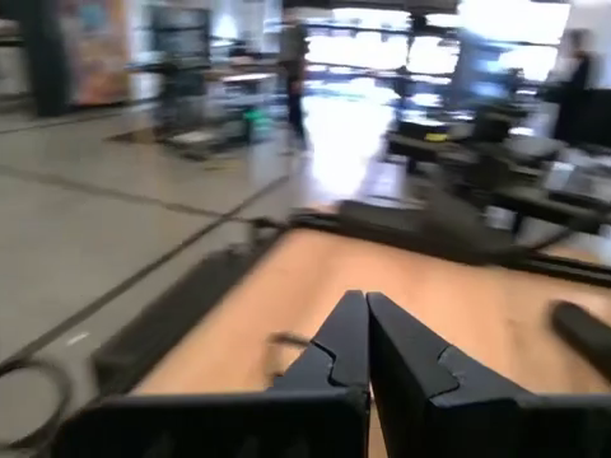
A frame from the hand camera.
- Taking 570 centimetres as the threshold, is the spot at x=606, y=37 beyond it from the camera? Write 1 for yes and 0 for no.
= 0
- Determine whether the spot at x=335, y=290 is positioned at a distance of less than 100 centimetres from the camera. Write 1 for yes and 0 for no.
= 1
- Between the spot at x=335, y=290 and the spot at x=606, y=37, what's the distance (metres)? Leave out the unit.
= 4.090
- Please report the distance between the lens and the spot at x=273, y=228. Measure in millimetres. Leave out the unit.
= 929
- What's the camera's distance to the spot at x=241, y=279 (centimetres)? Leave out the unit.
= 75.9
